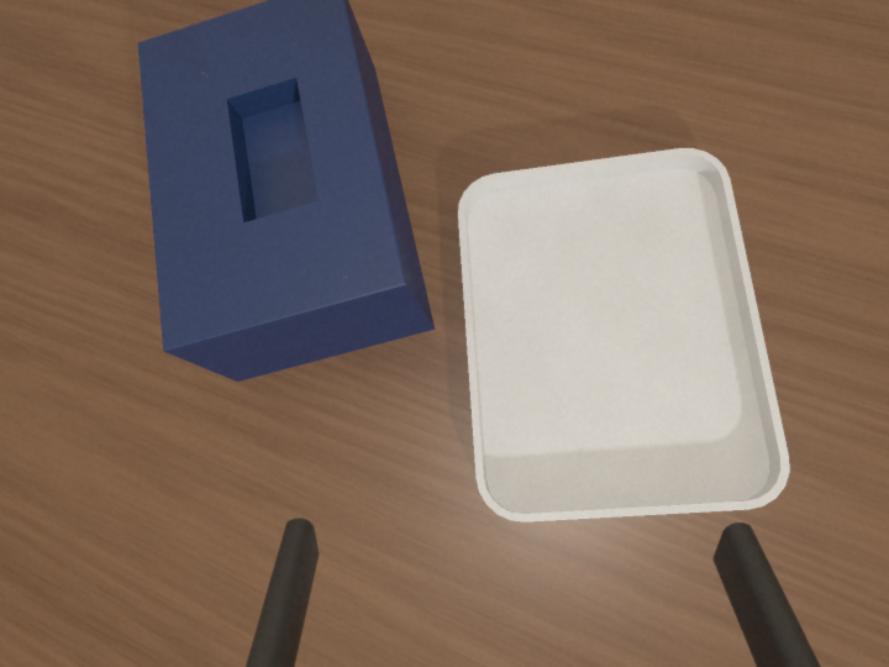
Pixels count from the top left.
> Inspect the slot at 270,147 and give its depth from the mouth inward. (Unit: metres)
About 0.011 m
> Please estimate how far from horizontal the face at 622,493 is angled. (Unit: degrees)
About 0°
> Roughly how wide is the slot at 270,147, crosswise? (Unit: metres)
About 0.024 m
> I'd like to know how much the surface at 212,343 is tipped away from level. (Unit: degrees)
About 89°
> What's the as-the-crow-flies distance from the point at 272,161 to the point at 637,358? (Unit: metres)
About 0.136 m
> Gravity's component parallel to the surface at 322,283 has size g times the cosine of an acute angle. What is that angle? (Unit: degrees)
About 90°
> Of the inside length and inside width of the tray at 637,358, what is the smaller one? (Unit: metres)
About 0.085 m
